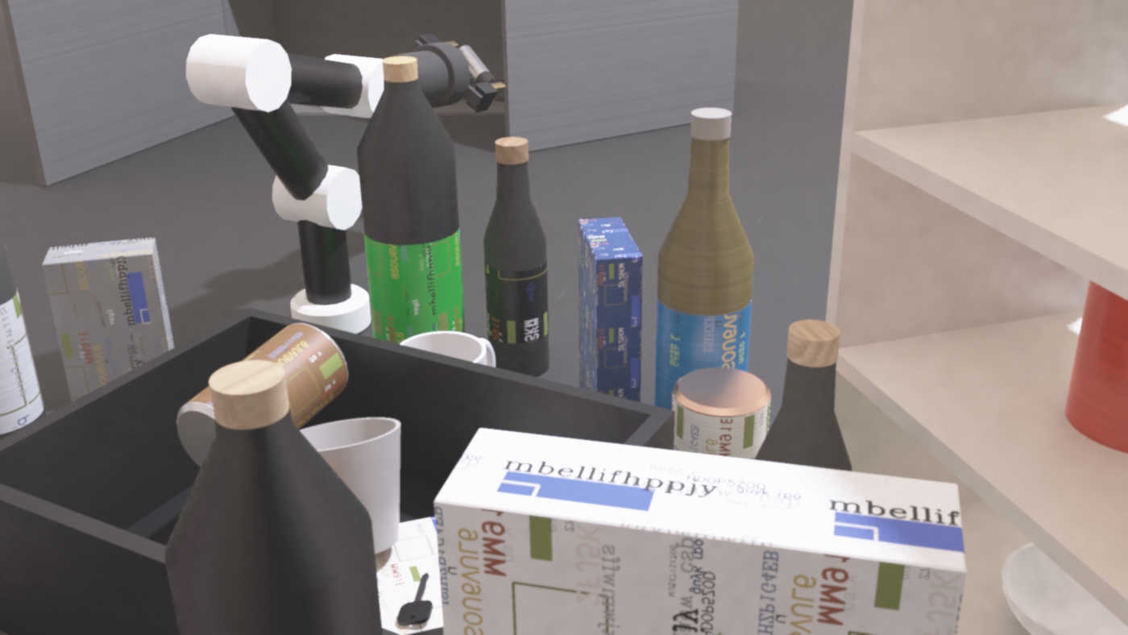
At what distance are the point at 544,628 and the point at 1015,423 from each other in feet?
1.292

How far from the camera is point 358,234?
4.941 ft

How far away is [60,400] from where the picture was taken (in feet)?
3.636

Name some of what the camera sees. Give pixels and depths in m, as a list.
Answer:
- battery (476,66): 1.422 m

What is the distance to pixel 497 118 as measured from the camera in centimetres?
201.8

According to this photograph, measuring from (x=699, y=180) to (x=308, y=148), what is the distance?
43.0cm

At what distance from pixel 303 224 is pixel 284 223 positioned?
38.1 centimetres

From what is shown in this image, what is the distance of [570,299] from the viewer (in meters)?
1.308

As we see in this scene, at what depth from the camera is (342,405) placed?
977 millimetres

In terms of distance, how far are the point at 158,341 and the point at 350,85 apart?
1.114ft

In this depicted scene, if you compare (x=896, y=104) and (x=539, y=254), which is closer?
(x=896, y=104)

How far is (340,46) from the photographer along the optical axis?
2282 millimetres

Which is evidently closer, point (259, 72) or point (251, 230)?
point (259, 72)

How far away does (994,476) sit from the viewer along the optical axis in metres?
0.658

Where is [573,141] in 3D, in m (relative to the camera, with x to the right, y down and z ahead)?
(0.015, -0.282, 1.861)

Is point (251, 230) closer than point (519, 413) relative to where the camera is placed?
No

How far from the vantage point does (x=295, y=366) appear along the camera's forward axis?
2.802 feet

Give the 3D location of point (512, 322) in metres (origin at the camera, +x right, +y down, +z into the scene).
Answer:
(-0.050, 0.005, 1.107)
